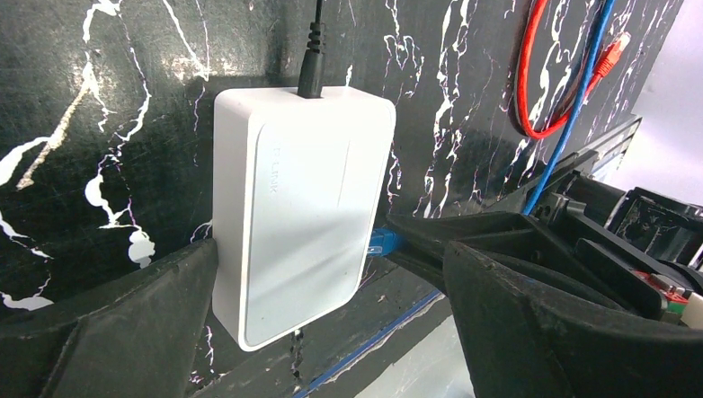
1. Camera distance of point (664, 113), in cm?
61.6 cm.
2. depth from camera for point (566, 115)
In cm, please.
37.5 cm.
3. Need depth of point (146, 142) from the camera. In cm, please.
11.4 cm.
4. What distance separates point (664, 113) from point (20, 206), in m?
0.781 m.
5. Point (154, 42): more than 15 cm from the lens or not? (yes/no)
No.
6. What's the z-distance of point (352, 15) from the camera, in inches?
5.9 in.
